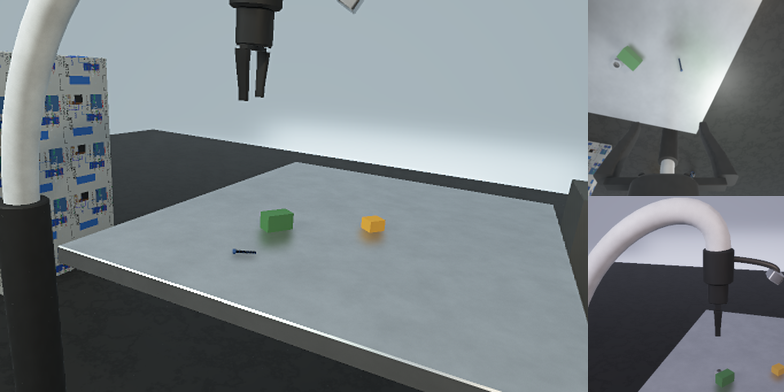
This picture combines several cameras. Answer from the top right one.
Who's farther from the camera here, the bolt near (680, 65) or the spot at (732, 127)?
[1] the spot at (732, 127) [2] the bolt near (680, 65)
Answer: [1] the spot at (732, 127)
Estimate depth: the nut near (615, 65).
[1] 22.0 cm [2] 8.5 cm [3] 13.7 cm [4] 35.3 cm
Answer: [4] 35.3 cm
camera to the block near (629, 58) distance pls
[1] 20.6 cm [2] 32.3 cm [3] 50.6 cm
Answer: [2] 32.3 cm
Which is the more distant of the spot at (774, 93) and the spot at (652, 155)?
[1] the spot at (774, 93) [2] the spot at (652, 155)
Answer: [2] the spot at (652, 155)
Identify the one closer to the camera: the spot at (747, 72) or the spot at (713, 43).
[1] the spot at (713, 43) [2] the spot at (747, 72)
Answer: [1] the spot at (713, 43)
